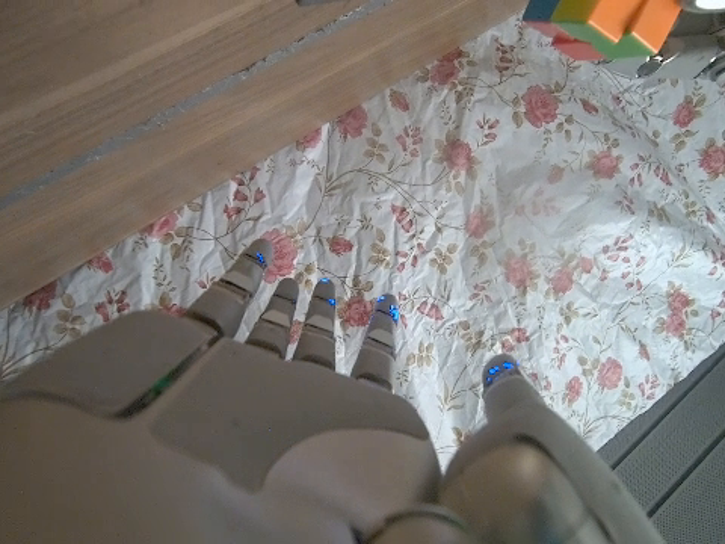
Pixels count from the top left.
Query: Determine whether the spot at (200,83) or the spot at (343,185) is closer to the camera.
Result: The spot at (200,83).
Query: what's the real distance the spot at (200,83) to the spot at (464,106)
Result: 0.503 meters.
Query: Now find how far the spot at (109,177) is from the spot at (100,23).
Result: 0.184 meters.
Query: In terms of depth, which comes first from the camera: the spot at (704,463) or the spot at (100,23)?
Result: The spot at (100,23).
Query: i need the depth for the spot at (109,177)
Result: 0.340 meters.
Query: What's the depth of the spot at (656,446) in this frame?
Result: 1.296 meters.
